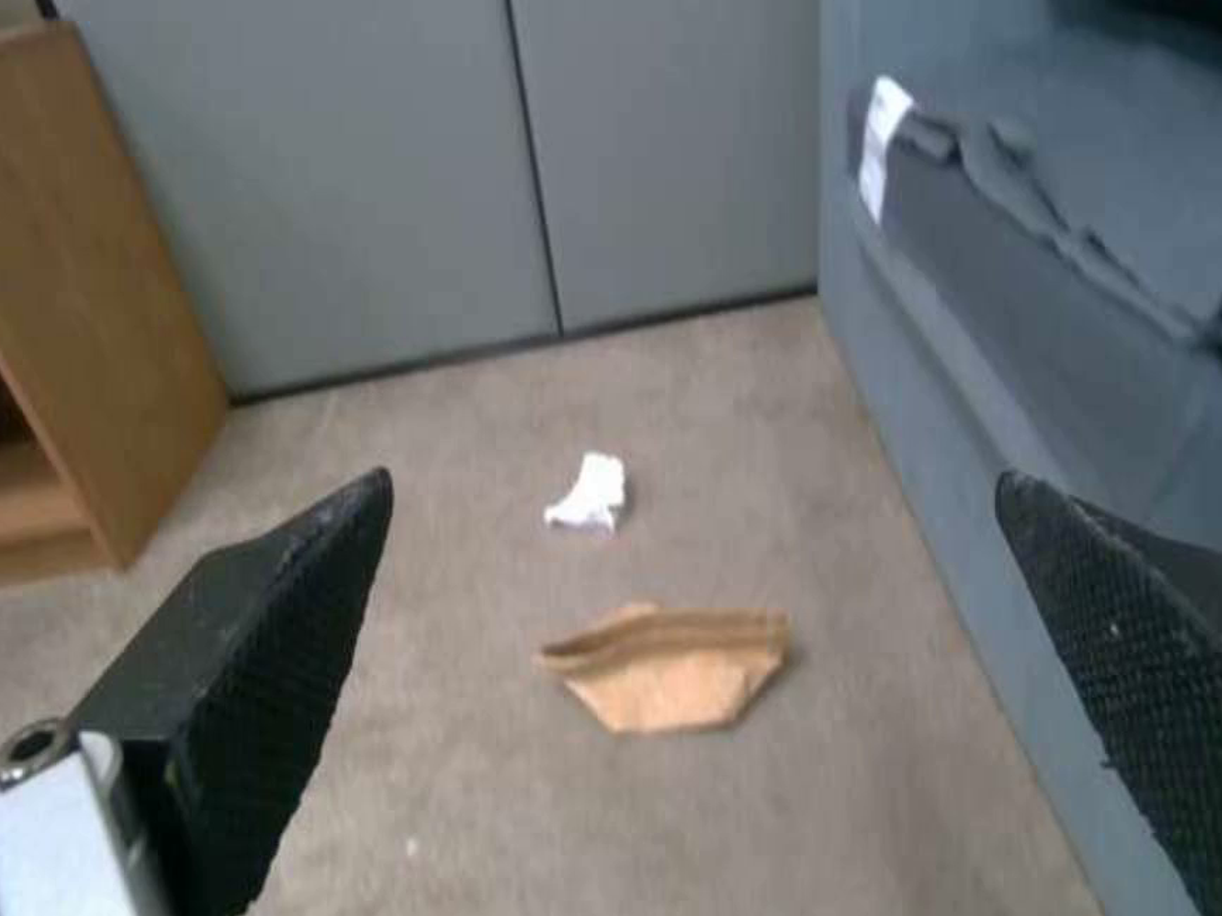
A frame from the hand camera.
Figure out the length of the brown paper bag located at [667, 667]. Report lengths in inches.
It's about 8.5in long.
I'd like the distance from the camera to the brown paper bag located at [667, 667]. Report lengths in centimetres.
Its depth is about 61.9cm.
